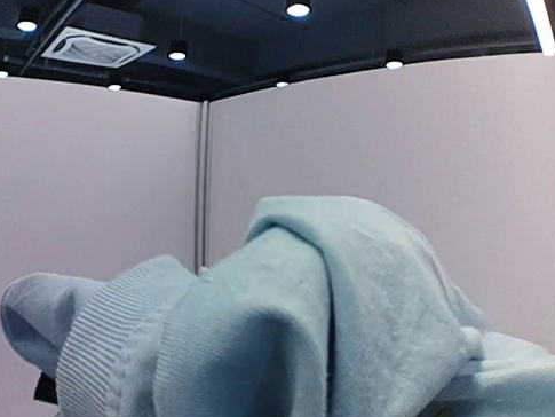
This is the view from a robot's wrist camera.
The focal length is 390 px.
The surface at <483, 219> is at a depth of 574 mm.
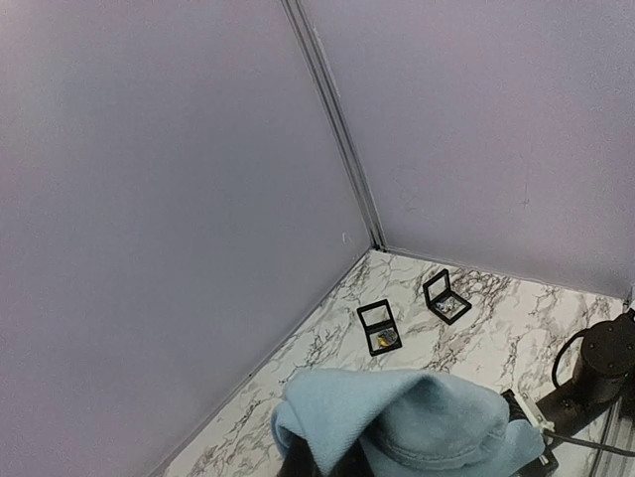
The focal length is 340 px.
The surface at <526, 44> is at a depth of 428 mm.
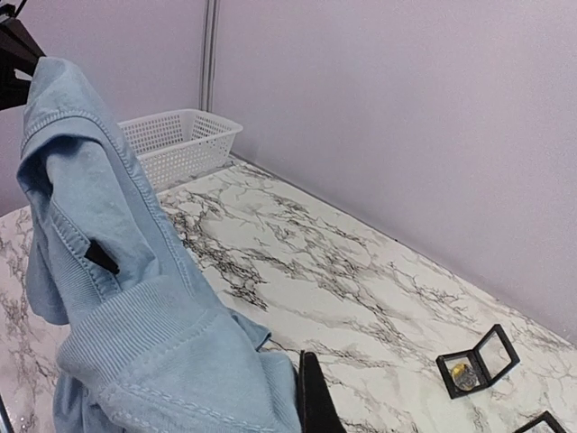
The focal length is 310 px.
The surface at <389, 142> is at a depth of 576 mm.
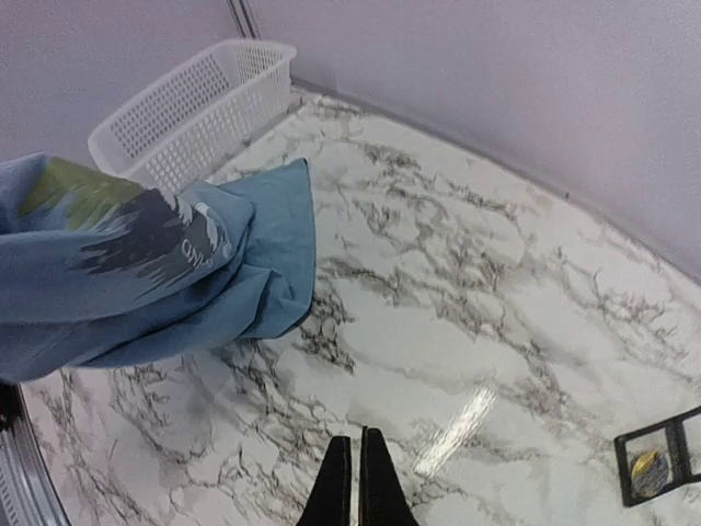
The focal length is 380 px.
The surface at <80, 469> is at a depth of 328 mm.
